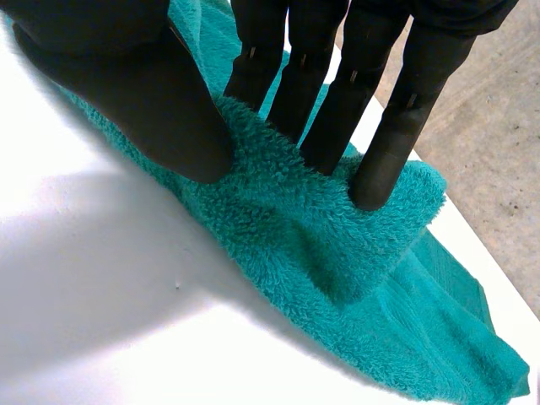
The depth of the spot at x=186, y=280 is 148 mm.
The spot at x=299, y=318 sits 166 mm from the camera.
From the viewpoint of this photo, the spot at x=88, y=303 is 120 mm away.
